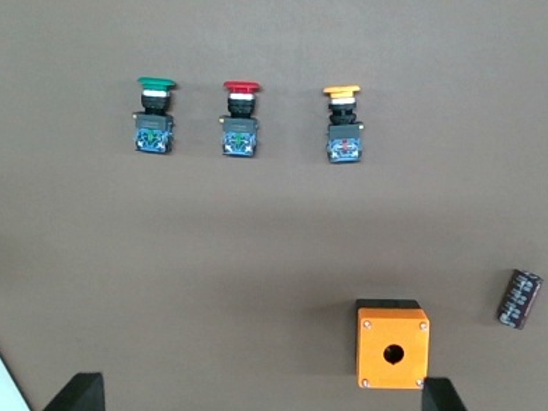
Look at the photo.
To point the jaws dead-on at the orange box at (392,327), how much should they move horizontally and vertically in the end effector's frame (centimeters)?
10.7 to the right / 12.7 down
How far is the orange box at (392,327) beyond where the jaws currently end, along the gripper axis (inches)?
15.3
